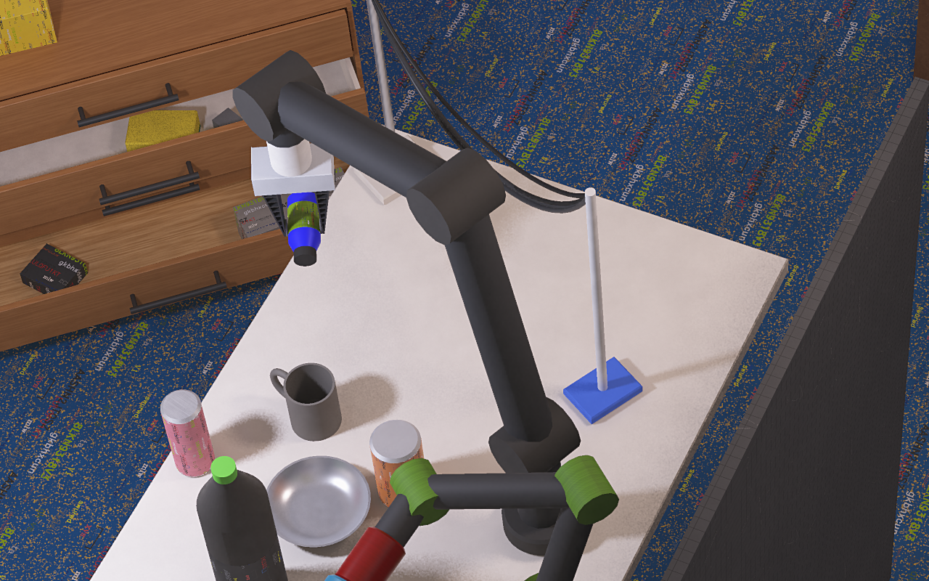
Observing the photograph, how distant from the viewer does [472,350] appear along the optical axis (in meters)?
4.022

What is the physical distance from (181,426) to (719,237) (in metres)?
0.800

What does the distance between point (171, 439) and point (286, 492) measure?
0.165 meters

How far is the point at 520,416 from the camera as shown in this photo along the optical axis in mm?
3627

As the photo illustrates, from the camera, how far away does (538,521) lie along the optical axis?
3.794 metres

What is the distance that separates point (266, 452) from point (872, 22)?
1796 millimetres

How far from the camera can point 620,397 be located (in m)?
3.941

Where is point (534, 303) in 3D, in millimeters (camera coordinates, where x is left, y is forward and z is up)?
(-95, 4060, -17)

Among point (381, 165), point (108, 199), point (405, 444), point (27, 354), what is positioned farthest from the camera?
point (27, 354)

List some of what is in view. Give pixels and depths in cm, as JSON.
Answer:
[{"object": "can", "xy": [187, 433], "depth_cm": 384.7}]

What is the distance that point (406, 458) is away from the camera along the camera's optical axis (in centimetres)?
378.4

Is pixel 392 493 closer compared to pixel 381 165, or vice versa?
pixel 381 165

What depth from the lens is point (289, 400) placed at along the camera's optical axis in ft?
12.786

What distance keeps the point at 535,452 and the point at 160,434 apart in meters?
1.354

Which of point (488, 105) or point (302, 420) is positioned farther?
point (488, 105)

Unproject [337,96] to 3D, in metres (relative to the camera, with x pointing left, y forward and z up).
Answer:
(0.200, 4.691, 0.304)

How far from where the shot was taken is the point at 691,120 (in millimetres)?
5186

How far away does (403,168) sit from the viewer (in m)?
3.445
